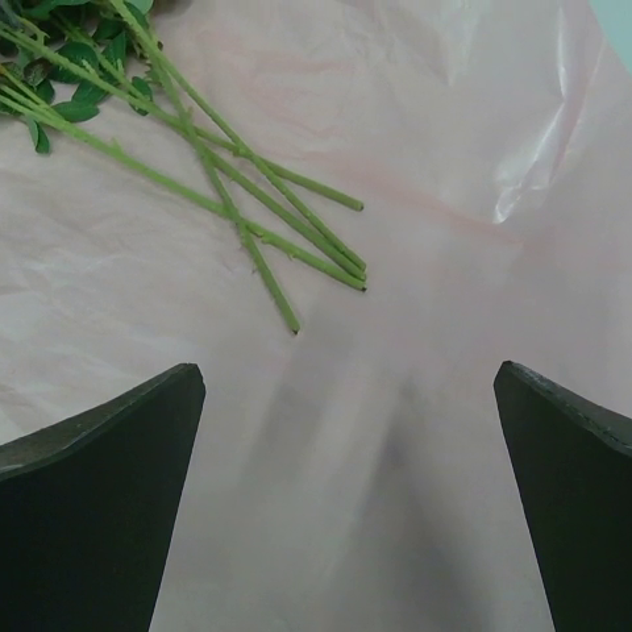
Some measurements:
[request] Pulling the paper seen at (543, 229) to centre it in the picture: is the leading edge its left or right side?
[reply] left
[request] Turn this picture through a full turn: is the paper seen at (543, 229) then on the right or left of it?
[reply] right
